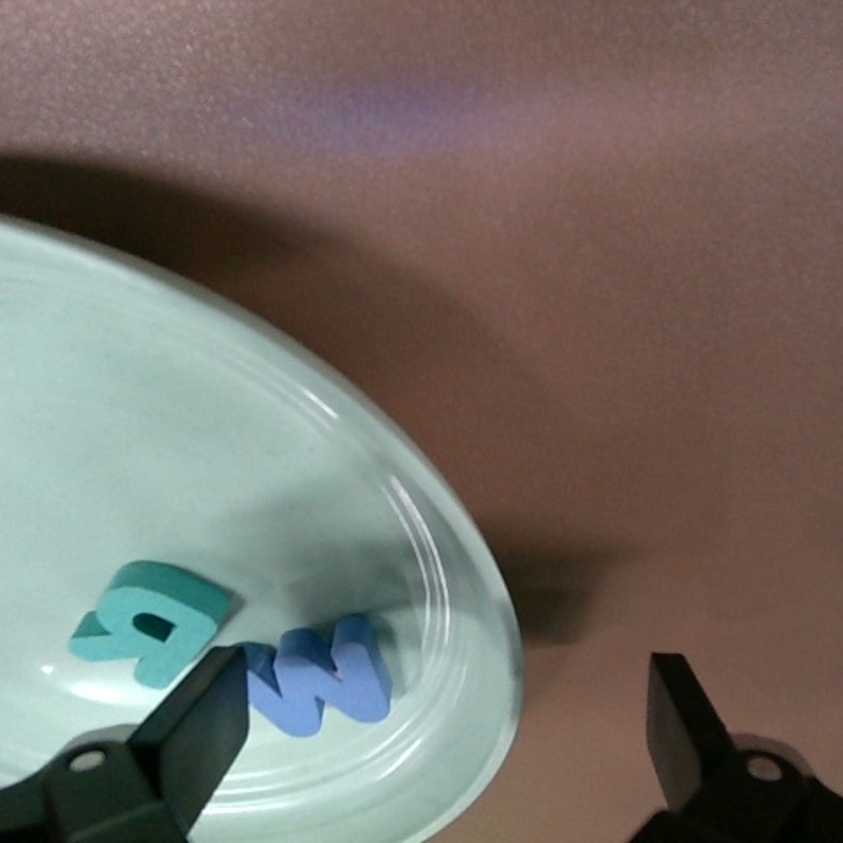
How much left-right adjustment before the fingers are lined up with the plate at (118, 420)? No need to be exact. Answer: 6 centimetres to the left
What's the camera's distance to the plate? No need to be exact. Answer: Approx. 13 centimetres
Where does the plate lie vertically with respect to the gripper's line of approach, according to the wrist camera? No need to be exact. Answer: 7 centimetres up
